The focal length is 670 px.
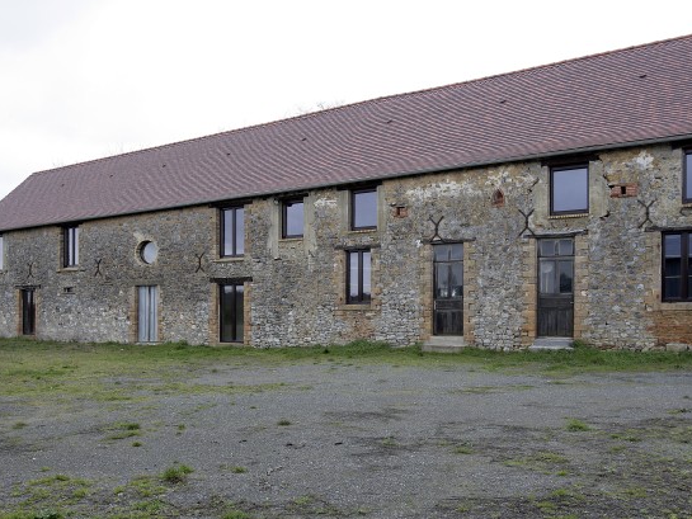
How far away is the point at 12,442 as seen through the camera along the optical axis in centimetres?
729

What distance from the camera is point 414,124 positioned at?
1999cm

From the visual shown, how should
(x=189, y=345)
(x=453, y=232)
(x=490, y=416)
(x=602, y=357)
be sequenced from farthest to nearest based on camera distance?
(x=189, y=345), (x=453, y=232), (x=602, y=357), (x=490, y=416)

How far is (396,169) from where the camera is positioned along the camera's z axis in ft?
58.4

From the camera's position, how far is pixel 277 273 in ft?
65.8

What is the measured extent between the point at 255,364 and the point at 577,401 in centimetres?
858

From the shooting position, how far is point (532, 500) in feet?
15.6

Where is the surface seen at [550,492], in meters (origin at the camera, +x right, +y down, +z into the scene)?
(1.51, 1.72, 4.92)

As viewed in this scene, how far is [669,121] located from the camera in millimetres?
14520

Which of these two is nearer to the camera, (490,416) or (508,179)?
(490,416)

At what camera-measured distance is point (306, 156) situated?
2121cm

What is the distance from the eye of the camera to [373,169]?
1840cm

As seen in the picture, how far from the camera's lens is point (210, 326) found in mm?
21418

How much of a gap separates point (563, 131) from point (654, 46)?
438 centimetres

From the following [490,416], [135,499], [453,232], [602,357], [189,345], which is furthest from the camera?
[189,345]

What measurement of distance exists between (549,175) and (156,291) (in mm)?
13843

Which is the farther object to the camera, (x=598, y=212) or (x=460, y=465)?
(x=598, y=212)

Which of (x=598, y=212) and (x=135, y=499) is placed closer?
(x=135, y=499)

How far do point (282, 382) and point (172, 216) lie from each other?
12.2m

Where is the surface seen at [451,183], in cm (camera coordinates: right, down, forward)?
(270, -196, 1698)

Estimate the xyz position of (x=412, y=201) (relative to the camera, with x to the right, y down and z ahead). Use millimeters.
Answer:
(1754, -1552, 17587)

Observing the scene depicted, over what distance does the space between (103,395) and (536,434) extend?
7.10 meters

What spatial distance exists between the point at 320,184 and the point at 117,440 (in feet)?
41.3
